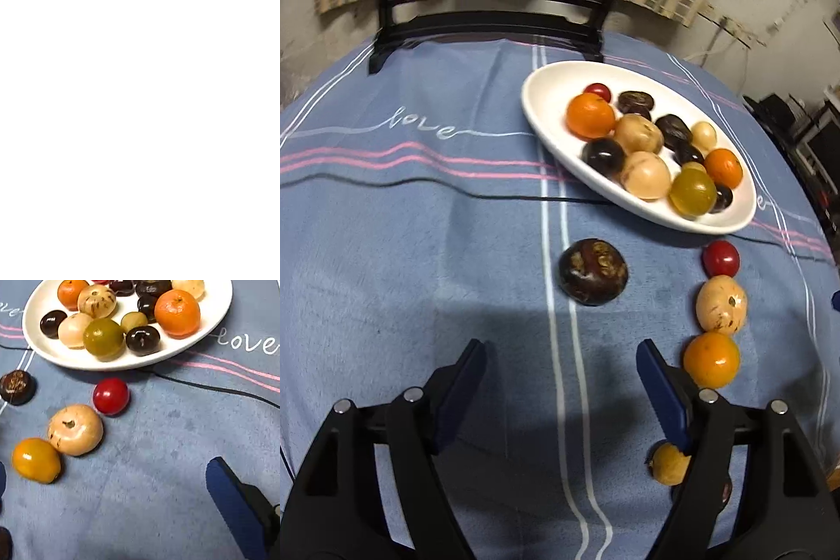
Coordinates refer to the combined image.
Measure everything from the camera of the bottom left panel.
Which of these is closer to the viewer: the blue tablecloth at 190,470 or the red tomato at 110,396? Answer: the blue tablecloth
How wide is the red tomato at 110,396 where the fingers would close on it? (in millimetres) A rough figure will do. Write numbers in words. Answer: thirty-three millimetres
